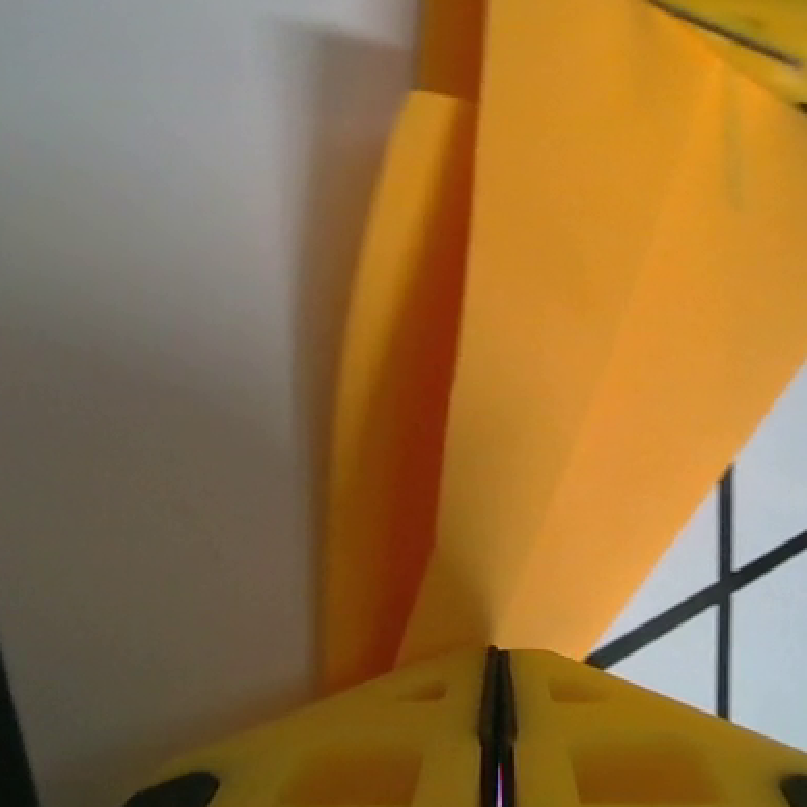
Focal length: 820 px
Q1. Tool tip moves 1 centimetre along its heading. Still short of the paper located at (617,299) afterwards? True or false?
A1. True.

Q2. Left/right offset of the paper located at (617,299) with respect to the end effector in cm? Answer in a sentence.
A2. Laterally, the paper located at (617,299) lies away from the gripper tips by 1.5 centimetres to the right.

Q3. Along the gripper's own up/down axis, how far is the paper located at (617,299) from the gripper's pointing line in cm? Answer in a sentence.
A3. The gripper's vertical error to the paper located at (617,299), expressed in its own frame, is 3.6 centimetres up.

